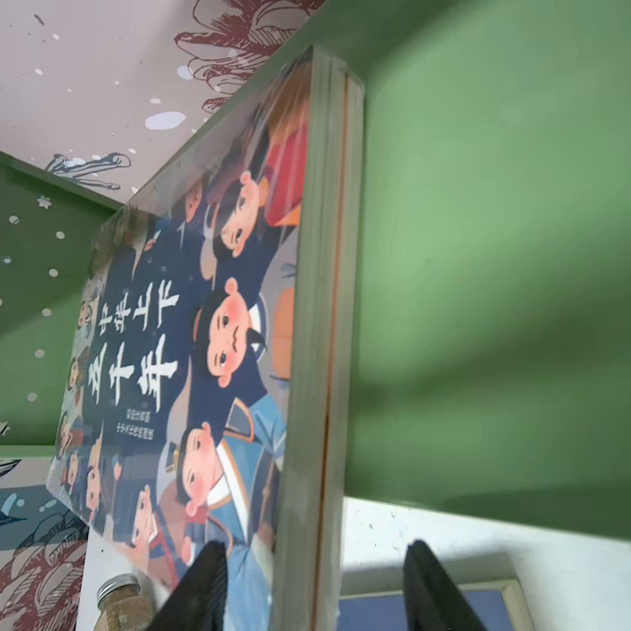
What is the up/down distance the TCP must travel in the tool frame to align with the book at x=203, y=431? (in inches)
up by 0.1

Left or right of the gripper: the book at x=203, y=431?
left

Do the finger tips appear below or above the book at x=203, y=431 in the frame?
below

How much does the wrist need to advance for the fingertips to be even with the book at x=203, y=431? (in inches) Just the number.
1.7

